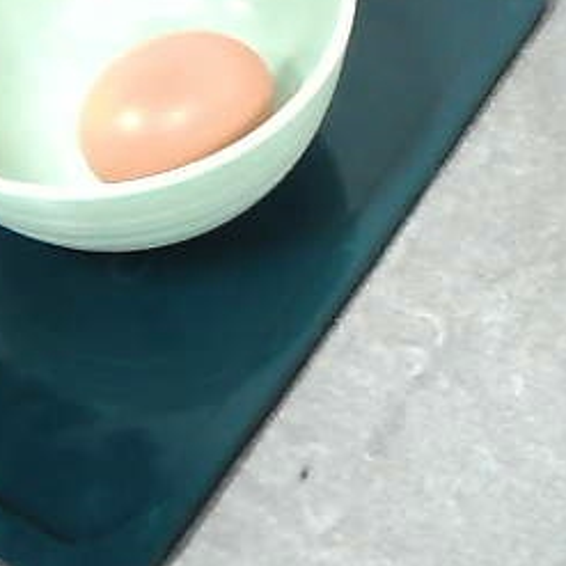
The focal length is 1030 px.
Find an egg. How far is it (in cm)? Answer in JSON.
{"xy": [179, 97], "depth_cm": 28.1}
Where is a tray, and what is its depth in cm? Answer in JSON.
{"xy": [58, 402], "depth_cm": 29.0}
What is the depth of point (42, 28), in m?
0.323
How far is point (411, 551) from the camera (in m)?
0.268
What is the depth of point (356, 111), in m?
0.330
